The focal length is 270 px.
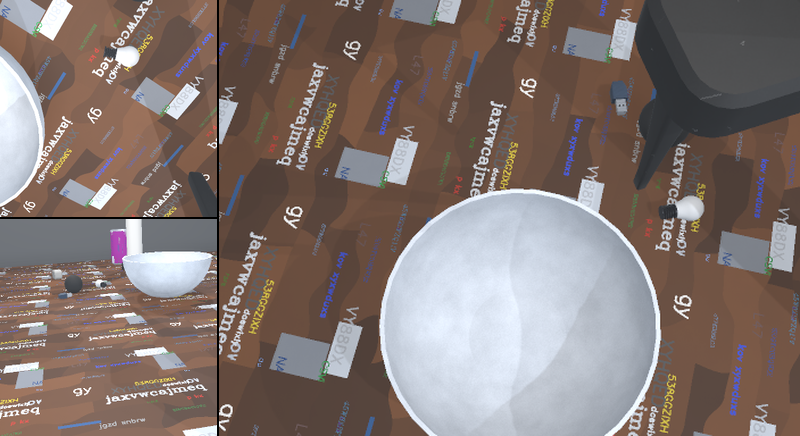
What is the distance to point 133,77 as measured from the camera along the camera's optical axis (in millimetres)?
290

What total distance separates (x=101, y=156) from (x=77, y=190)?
2.42 inches

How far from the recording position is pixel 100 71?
28.7 centimetres

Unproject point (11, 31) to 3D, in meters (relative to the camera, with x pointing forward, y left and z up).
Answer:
(0.271, 0.097, 0.077)

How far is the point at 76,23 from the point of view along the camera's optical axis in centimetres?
26.7

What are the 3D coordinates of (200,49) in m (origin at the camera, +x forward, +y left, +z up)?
(0.277, -0.094, 0.060)

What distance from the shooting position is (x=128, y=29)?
10.61 inches

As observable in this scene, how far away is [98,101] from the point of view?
30.2cm

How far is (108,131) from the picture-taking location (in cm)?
31.7

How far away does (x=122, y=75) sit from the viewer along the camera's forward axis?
0.289 metres

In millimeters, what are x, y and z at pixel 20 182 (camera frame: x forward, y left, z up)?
(263, 84, -71)

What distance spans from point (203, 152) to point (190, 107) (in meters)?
0.062

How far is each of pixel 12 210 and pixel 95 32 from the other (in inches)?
10.16

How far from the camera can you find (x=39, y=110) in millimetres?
226

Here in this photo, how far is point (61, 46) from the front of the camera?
0.277 metres

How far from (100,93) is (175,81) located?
8.1cm
